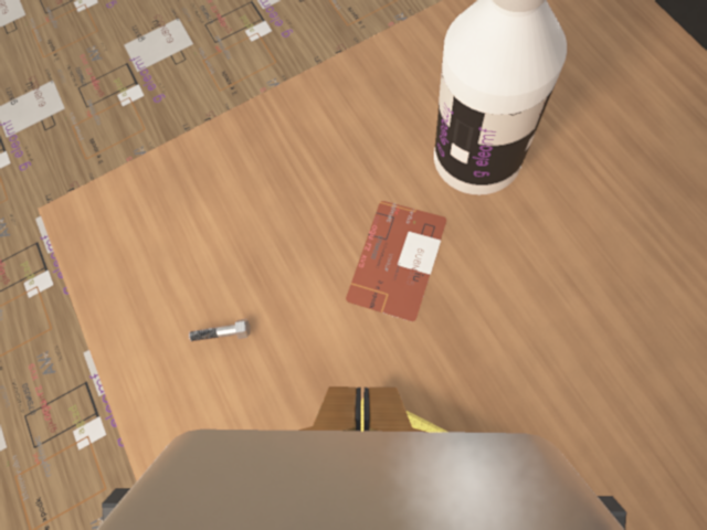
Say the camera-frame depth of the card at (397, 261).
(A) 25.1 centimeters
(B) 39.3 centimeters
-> (B) 39.3 centimeters
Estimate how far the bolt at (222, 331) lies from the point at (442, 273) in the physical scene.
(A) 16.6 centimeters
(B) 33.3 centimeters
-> (A) 16.6 centimeters
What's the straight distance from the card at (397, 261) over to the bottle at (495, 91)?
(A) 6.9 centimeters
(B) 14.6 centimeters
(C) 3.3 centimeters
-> (B) 14.6 centimeters
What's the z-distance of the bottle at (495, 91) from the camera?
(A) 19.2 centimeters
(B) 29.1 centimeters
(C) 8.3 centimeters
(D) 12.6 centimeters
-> (B) 29.1 centimeters
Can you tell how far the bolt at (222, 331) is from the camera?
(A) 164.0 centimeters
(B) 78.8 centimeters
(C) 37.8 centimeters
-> (C) 37.8 centimeters
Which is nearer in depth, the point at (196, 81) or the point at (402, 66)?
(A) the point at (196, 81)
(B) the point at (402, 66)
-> (B) the point at (402, 66)
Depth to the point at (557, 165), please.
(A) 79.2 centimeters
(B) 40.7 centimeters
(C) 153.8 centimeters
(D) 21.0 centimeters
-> (B) 40.7 centimeters
